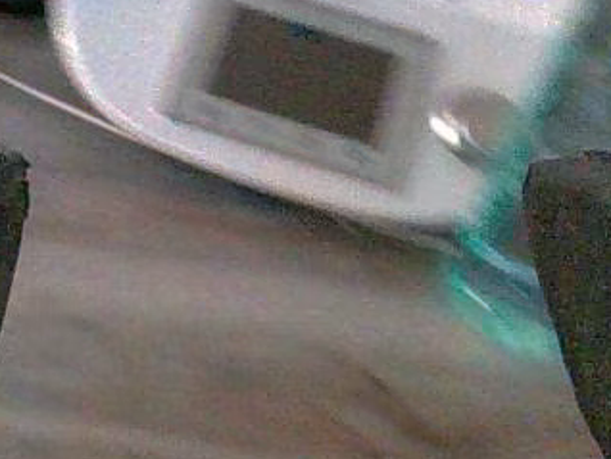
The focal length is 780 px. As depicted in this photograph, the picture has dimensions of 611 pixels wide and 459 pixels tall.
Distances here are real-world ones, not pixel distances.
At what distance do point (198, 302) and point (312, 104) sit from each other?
118mm

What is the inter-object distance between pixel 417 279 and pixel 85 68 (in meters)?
0.186

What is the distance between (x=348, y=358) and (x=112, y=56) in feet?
0.584

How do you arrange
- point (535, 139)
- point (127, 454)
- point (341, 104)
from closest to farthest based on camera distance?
point (127, 454), point (535, 139), point (341, 104)

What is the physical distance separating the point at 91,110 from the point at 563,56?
0.241 m

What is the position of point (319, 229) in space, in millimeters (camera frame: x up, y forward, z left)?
(1, 386, -6)

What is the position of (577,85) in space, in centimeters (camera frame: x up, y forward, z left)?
(5.6, 30.8, -10.4)

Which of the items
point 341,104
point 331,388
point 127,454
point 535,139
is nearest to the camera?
point 127,454

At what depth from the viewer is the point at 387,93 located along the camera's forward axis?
37.8 centimetres

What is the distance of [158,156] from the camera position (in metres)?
0.395

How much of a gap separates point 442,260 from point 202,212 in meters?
0.121

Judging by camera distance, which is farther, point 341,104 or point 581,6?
point 341,104

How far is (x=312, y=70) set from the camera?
14.76 inches

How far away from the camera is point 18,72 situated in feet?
1.396

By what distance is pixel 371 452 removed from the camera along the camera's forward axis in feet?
0.886

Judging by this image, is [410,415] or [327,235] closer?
[410,415]

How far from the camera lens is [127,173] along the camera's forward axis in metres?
0.371

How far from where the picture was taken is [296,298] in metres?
0.331

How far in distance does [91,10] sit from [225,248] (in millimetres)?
135

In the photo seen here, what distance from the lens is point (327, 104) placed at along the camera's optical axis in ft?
1.222

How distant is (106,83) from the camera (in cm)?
35.8

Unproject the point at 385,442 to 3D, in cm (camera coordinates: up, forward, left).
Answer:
(-7.0, 27.6, -2.6)

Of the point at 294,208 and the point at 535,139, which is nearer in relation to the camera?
the point at 535,139
